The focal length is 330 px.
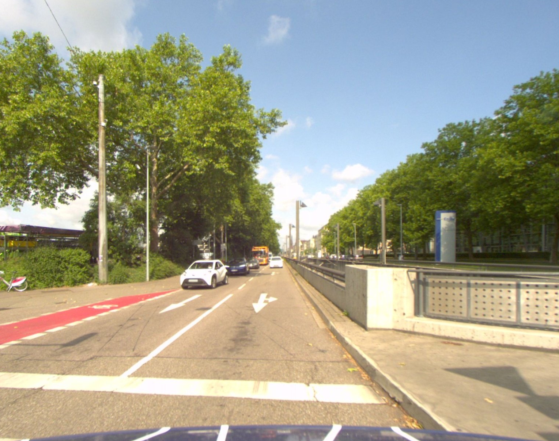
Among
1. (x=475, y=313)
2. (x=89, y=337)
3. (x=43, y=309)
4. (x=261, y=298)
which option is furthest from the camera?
(x=261, y=298)

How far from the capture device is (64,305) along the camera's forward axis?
38.3ft

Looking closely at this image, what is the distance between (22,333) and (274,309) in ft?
26.4

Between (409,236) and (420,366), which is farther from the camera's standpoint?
(409,236)

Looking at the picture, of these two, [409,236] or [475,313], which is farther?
[409,236]

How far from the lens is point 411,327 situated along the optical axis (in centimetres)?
452

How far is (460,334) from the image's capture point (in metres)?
4.10

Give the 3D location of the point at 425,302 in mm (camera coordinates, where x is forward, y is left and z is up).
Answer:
(4828, -1926, -1137)

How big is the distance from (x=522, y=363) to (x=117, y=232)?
20391 millimetres

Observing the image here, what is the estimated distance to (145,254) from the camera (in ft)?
71.6

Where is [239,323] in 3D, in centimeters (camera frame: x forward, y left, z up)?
(967, 126, -310)

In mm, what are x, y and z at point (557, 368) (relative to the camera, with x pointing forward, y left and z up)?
(3726, -2749, -1527)

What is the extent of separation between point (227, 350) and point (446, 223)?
122 ft

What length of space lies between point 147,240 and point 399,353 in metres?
20.8

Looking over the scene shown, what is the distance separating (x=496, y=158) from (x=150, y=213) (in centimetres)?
2865

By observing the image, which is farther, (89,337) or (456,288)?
(456,288)

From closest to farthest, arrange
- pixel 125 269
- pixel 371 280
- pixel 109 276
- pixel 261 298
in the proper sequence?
pixel 261 298
pixel 109 276
pixel 125 269
pixel 371 280

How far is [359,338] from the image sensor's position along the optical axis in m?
7.14

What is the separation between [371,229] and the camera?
3061 inches

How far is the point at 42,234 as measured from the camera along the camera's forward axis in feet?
72.7

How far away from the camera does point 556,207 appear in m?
27.6

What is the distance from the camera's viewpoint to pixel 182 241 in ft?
102

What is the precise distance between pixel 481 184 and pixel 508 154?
22.3 ft
